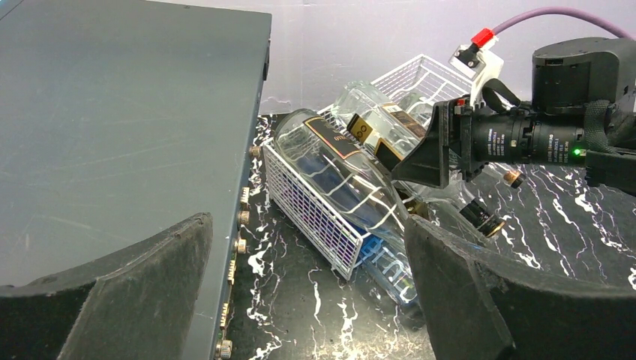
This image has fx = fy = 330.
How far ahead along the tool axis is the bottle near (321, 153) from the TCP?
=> About 0.224 m along the axis.
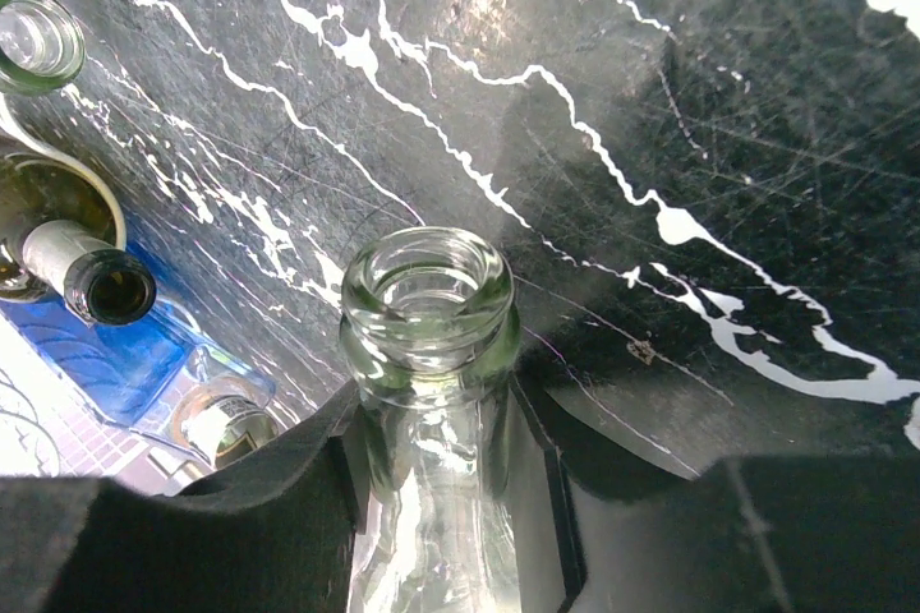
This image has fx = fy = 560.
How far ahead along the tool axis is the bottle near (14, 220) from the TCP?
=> About 0.111 m along the axis.
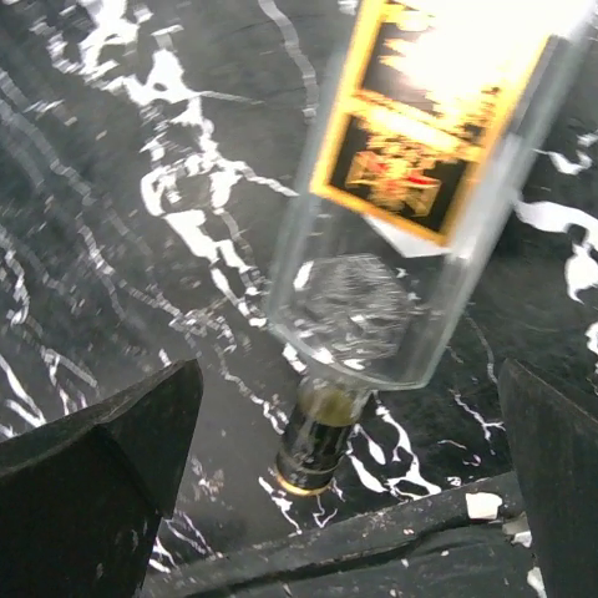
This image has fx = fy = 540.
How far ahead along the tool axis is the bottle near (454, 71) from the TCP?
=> About 0.056 m along the axis.
